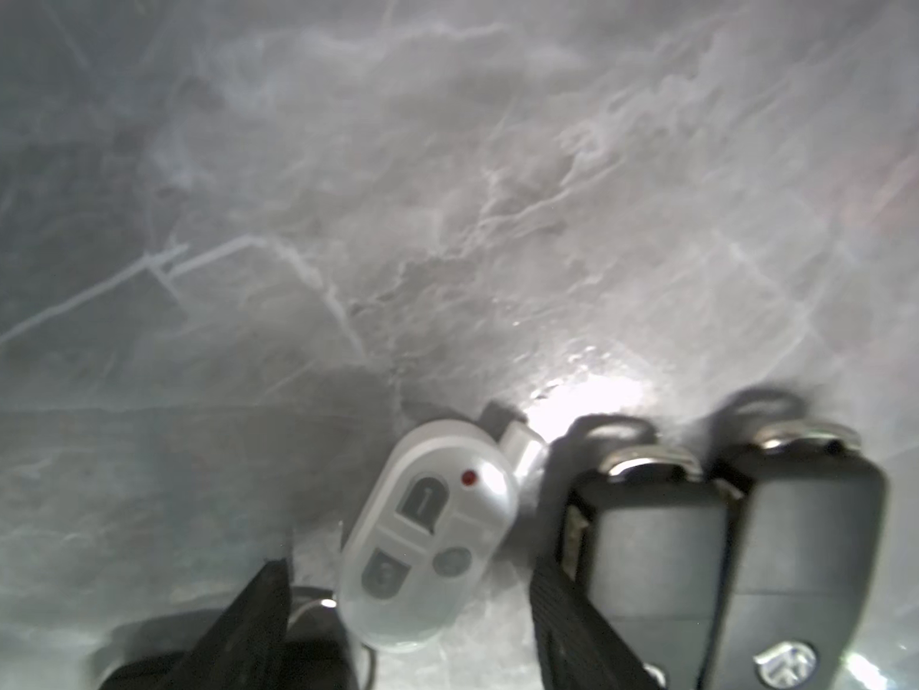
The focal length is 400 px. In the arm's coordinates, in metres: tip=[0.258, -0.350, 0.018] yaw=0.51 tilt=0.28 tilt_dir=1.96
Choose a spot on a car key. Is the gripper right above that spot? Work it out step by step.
Car key: at (811, 505)
Where the gripper would land: (418, 579)
Error right in the image ≈ 0.080 m
Error up in the image ≈ 0.024 m
Image right, in the arm's axes = (cos(yaw), sin(yaw)) = (cos(0.51), sin(0.51)) = (0.873, 0.488)
Image up, in the arm's axes = (-sin(yaw), cos(yaw)) = (-0.488, 0.873)
Move = error right * image right + error up * image up = 0.080 * (0.873, 0.488) + 0.024 * (-0.488, 0.873) = (0.058, 0.060) m
Goal = tip + move = (0.258, -0.350) + (0.058, 0.060) = (0.316, -0.290) m
Distance to move = sqrt(0.058^2 + 0.060^2) = 0.083 m
Lined up (within 0.02 m)? 0.083 >= 0.02, so no
